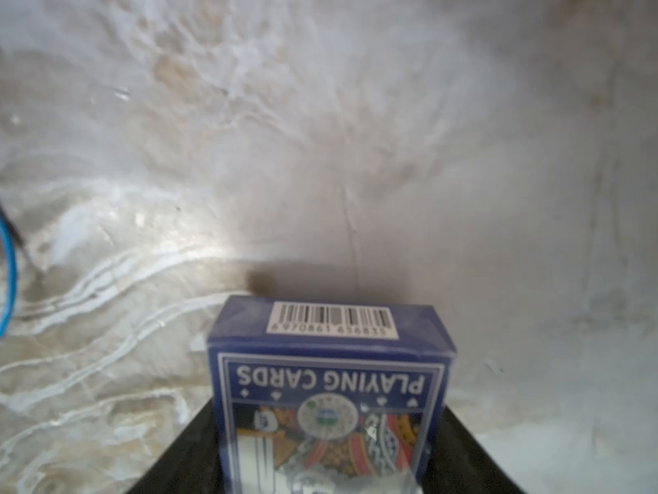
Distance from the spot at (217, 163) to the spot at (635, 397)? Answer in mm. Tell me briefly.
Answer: ~171mm
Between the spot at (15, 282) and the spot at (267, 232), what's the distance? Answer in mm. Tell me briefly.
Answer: Approximately 77mm.
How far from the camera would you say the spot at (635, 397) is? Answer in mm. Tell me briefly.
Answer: About 110mm from the camera.
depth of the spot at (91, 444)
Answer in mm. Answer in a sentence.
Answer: I'd say 109mm.
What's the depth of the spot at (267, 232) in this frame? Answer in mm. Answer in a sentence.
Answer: The depth is 80mm.
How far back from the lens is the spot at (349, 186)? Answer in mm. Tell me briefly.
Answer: Looks like 76mm.
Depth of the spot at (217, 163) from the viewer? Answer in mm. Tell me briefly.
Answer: About 73mm from the camera.
